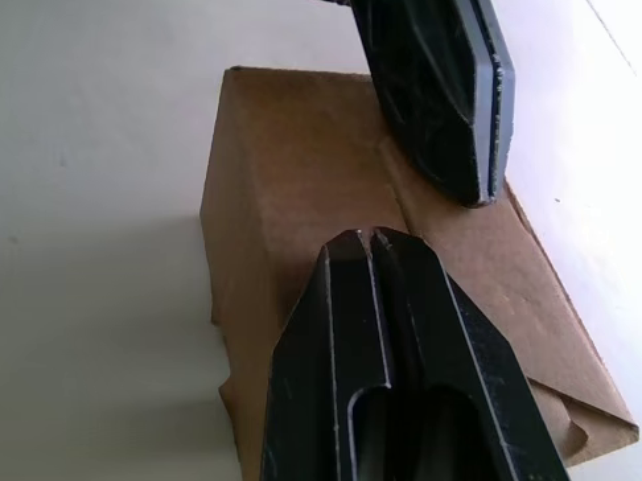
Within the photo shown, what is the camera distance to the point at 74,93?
0.16m

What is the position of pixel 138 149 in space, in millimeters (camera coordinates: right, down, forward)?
(-57, -28, 160)

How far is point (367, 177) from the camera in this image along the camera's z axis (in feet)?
0.37

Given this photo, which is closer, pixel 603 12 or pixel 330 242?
pixel 330 242

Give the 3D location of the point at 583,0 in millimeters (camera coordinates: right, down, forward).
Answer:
(165, -150, 314)

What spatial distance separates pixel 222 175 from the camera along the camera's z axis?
127 mm

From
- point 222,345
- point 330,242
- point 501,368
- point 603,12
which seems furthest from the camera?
point 603,12

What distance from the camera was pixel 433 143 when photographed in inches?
4.43

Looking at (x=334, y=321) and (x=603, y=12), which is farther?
(x=603, y=12)

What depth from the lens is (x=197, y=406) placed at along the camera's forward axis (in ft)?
0.41

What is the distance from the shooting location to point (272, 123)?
0.380ft

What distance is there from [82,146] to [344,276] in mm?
113

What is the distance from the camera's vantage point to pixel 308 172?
0.11 metres

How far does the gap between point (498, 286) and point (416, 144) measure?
36 mm

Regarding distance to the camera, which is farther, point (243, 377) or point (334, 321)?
point (243, 377)

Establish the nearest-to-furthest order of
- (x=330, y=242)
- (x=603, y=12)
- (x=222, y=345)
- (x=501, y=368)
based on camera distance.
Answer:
1. (x=501, y=368)
2. (x=330, y=242)
3. (x=222, y=345)
4. (x=603, y=12)

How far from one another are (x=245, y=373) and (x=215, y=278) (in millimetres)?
33

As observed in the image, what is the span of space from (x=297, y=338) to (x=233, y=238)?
57mm

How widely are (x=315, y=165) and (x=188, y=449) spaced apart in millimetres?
71

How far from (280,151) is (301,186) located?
1.0 centimetres

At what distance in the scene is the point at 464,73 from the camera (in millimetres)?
105

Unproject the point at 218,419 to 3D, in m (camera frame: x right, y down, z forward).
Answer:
(-0.024, 0.043, 0.124)

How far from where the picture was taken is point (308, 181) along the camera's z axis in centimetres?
11.0
